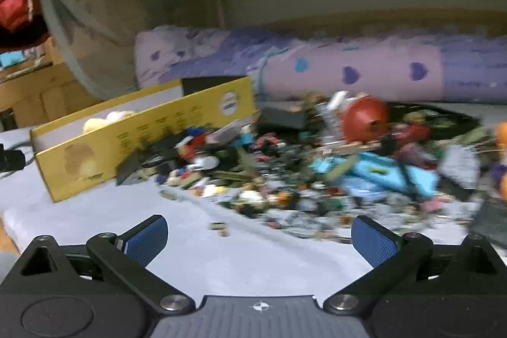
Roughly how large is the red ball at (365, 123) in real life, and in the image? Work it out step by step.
Physical size ≈ 6.0 cm
Opposite edges: (365, 95), (365, 143)
Size in pixels = 143 − 95 = 48 px
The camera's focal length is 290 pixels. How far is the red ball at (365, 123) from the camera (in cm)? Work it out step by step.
Distance from the camera = focal length × physical size ÷ size in pixels = 290 × 6.0 ÷ 48 = 36.2 cm
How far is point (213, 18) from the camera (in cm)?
159.6
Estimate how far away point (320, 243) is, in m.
0.24
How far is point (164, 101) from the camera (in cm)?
87.1
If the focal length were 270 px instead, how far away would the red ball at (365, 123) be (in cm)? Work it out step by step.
Distance from the camera = focal length × physical size ÷ size in pixels = 270 × 6.0 ÷ 48 = 33.8 cm
